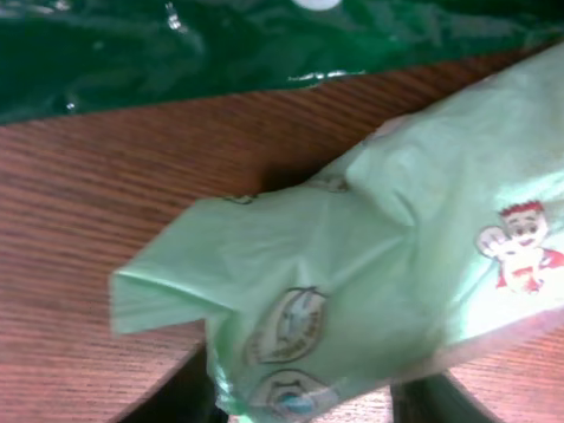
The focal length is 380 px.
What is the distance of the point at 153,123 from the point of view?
0.074m

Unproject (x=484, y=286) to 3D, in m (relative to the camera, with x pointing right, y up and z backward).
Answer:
(0.042, -0.016, -0.078)

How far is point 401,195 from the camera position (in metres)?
0.076

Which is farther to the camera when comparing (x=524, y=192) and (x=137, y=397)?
(x=137, y=397)

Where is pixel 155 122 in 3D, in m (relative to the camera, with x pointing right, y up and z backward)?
(-0.024, 0.017, -0.074)

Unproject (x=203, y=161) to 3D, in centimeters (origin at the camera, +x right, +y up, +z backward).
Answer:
(-1.6, 1.0, -7.9)

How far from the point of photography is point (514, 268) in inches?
3.10

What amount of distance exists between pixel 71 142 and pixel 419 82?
0.232 feet

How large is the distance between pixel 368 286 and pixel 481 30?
0.060 meters

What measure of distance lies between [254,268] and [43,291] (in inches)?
1.83

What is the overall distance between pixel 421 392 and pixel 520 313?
0.041 metres

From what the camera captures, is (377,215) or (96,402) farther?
(96,402)

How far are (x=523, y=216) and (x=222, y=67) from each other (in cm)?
6.7

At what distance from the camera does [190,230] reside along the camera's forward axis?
7.7 centimetres

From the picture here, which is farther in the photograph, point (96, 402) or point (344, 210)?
point (96, 402)

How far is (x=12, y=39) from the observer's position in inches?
2.50

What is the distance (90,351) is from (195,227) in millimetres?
42

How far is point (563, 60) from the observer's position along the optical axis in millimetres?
78

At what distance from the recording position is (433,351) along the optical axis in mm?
78

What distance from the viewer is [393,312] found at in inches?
2.93

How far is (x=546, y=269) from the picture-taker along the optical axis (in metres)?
0.082
